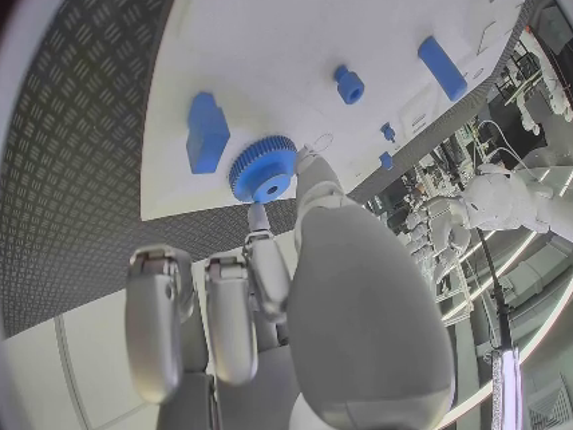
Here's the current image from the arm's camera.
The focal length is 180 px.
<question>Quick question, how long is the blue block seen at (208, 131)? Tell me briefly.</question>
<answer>That's around 31 mm.</answer>
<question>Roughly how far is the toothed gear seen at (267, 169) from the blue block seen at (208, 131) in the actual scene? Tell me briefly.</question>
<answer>approx 63 mm</answer>
